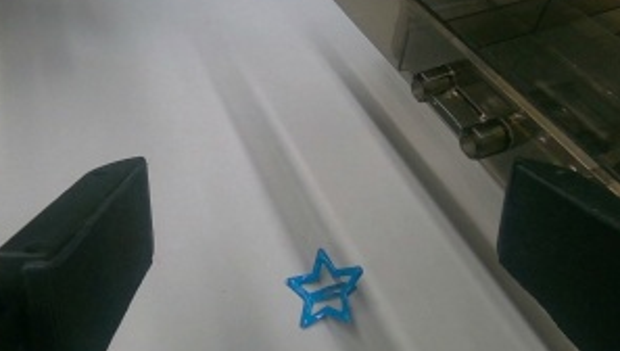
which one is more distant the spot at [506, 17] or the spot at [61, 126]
My answer is the spot at [61, 126].
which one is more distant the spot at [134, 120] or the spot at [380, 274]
My answer is the spot at [134, 120].
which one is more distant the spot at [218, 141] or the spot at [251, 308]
My answer is the spot at [218, 141].
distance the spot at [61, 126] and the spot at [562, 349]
I get 24.8 cm.
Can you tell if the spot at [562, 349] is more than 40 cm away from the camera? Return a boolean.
False
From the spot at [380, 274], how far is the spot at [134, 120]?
I get 14.7 cm.
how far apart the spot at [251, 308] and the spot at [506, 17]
Around 14.9 cm, point to point.
